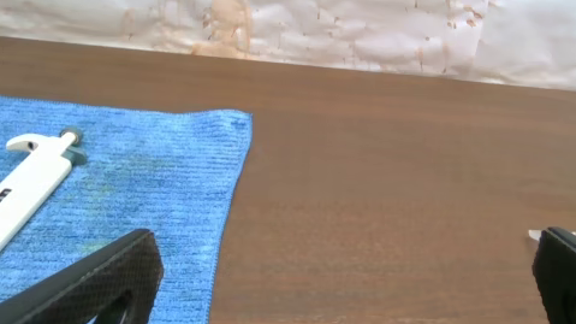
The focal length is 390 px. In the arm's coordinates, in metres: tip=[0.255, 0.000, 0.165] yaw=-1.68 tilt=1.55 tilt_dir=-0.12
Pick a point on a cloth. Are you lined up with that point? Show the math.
Cloth: at (155, 181)
Going straight down, the gripper lands: below the image
Gap right in the image ≈ -0.155 m
Gap up in the image ≈ 0.196 m
Image right, in the arm's axes = (cos(yaw), sin(yaw)) = (cos(-1.68), sin(-1.68)) = (-0.109, -0.994)
Image up, in the arm's axes = (-sin(yaw), cos(yaw)) = (0.994, -0.109)
Move = gap right * image right + gap up * image up = -0.155 * (-0.109, -0.994) + 0.196 * (0.994, -0.109) = (0.212, 0.133) m
Goal = tip + move = (0.255, 0.000) + (0.212, 0.133) = (0.467, 0.133) m
Length of the move = sqrt(0.212^2 + 0.133^2) = 0.250 m
Lined up (within 0.02 m)? 0.250 >= 0.02, so no
